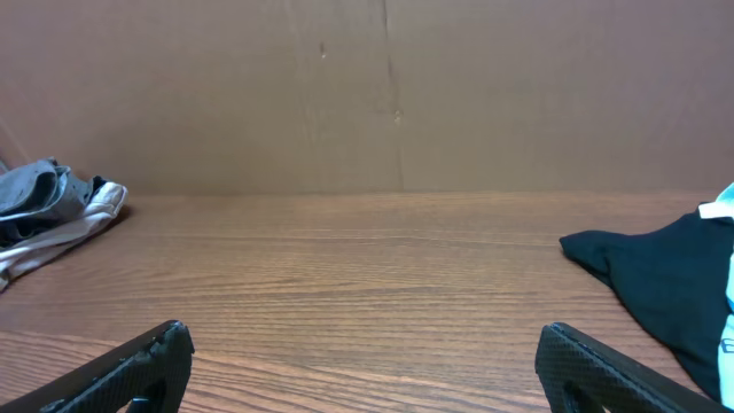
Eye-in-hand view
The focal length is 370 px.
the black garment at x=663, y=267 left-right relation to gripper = right
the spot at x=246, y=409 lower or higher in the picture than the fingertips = lower
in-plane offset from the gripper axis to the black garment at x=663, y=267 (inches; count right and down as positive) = (11.2, 5.1)
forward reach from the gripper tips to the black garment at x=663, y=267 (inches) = 8.8
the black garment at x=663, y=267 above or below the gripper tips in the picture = above
